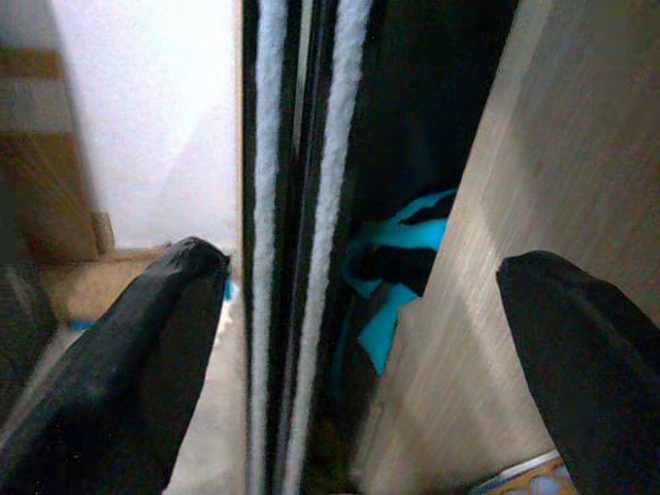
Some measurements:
depth of the point at (460, 342) relative to the point at (507, 166), how much more Answer: 0.094 m
Please give distance of the point at (521, 155) from the point at (96, 201). Answer: 1.135 m
What's the z-distance of the point at (521, 155) from the camera? Answer: 0.271 m
How far is the point at (637, 329) from me, looking through this camera? Answer: 0.066 m
Quick one: depth of the point at (96, 201)? Answer: 1.124 m
Compute the norm of the vector from the point at (460, 342) to the point at (437, 403). Answer: 0.094 m
What is the distance between the camera and the point at (458, 453)? Answer: 0.477 m
Estimate the camera's range to the point at (437, 403). Answer: 0.427 m
